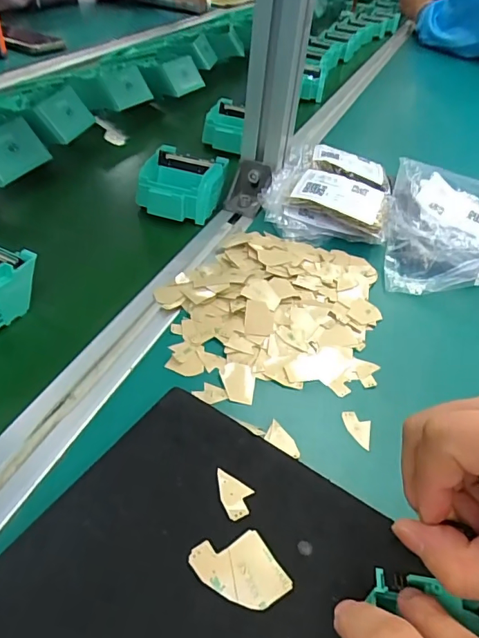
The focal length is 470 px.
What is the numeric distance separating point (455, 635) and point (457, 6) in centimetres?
116.5

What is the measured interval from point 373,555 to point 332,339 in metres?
0.154

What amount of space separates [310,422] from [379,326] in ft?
0.369

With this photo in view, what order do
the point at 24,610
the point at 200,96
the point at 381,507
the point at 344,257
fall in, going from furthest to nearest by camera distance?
the point at 200,96 > the point at 344,257 > the point at 381,507 > the point at 24,610

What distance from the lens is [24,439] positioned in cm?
26.3

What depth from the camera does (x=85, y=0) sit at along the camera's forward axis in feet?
3.453

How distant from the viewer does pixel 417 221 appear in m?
0.449

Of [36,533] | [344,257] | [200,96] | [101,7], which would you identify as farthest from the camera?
[101,7]

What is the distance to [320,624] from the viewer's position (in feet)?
0.662

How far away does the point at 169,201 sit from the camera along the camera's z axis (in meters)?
0.431

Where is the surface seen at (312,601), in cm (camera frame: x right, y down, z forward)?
(3.2, 12.5, 20.9)

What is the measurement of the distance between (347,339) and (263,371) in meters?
0.073

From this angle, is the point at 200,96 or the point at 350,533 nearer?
the point at 350,533

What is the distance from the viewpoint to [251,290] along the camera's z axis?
35.7 cm

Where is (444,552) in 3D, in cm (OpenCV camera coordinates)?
(7.0, 8.0, 16.0)

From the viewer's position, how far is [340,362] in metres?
0.329

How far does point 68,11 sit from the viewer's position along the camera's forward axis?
99.1cm

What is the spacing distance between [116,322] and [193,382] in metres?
0.080

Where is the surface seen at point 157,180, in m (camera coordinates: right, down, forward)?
(-0.079, -0.133, 0.443)

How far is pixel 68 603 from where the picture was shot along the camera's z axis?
200mm

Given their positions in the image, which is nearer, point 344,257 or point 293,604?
point 293,604

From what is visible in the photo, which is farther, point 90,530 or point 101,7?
point 101,7

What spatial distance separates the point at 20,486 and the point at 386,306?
287mm
